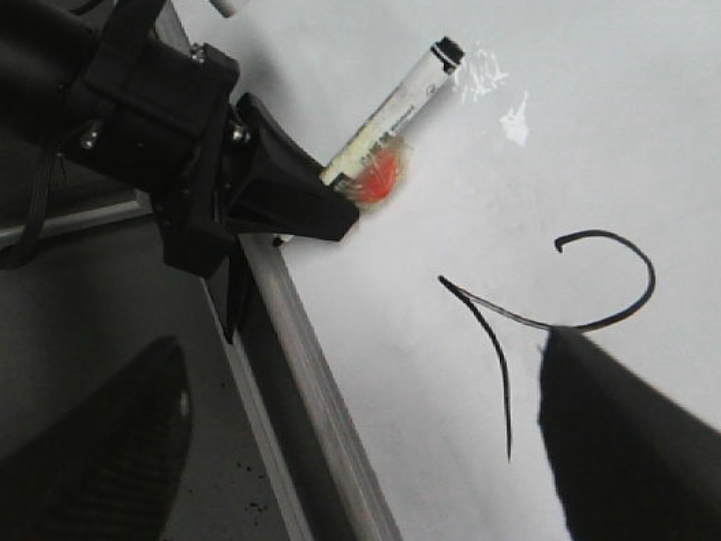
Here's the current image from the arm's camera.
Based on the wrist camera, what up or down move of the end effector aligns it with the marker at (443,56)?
0.023 m up
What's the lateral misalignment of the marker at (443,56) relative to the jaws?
0.038 m right
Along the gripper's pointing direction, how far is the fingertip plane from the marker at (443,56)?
0.219 m
